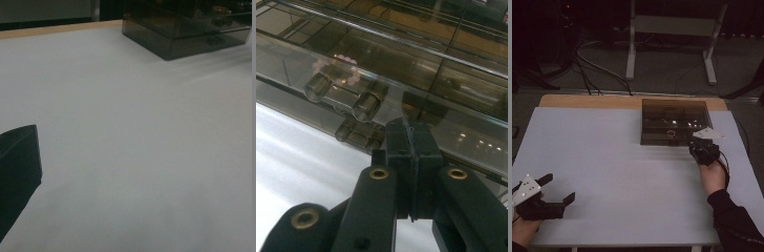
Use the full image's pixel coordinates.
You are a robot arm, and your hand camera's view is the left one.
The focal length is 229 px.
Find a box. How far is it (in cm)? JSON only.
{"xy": [187, 31], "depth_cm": 35.7}
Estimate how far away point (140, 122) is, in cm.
24.1
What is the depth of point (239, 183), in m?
0.193
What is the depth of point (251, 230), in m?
0.161
